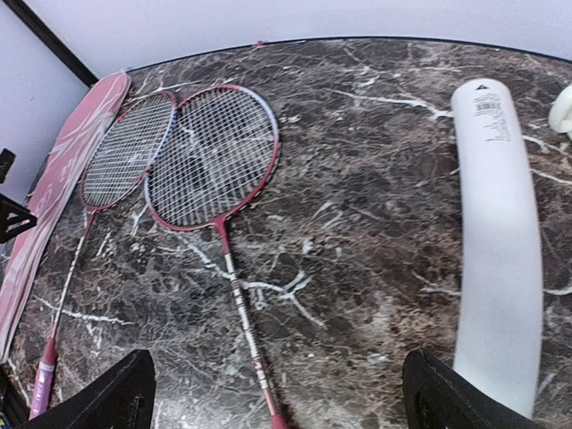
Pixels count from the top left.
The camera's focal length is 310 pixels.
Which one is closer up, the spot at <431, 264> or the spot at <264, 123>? The spot at <431, 264>
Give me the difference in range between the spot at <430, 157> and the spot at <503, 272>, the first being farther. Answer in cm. Roughly 11.5 cm
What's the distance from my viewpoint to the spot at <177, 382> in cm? Roughly 26.8 cm
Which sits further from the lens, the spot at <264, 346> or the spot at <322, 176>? The spot at <322, 176>
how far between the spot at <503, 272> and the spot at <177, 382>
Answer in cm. Roughly 30.4 cm
